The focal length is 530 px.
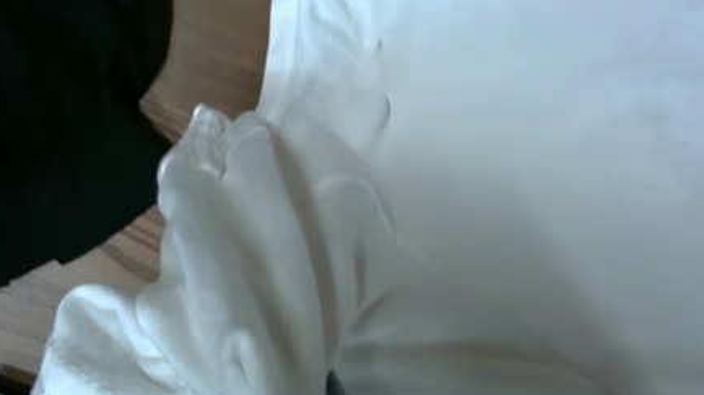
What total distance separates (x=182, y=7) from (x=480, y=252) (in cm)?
25.0

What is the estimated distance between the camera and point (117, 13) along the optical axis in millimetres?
321

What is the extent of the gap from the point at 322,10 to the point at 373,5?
0.033m

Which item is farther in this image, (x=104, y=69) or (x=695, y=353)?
(x=695, y=353)

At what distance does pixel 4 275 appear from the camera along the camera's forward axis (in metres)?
0.344

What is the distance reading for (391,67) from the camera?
34.6 cm

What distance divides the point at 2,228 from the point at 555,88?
0.380 m

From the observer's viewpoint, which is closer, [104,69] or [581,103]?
[104,69]

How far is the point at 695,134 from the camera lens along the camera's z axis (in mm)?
370

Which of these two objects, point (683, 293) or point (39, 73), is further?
point (683, 293)

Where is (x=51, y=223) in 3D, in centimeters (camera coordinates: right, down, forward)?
(-20.9, 1.8, 34.5)

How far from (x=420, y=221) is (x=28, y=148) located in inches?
10.19

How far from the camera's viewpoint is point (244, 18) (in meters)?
0.349

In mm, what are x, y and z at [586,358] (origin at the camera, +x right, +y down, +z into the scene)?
(145, 101, 348)

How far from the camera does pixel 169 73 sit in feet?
1.137

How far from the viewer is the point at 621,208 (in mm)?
358

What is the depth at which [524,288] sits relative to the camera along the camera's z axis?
0.340 m

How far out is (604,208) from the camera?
0.356 metres

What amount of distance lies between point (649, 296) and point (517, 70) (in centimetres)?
16.8

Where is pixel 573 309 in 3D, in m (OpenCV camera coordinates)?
(0.137, 0.070, 0.348)

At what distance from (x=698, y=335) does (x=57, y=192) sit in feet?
1.428
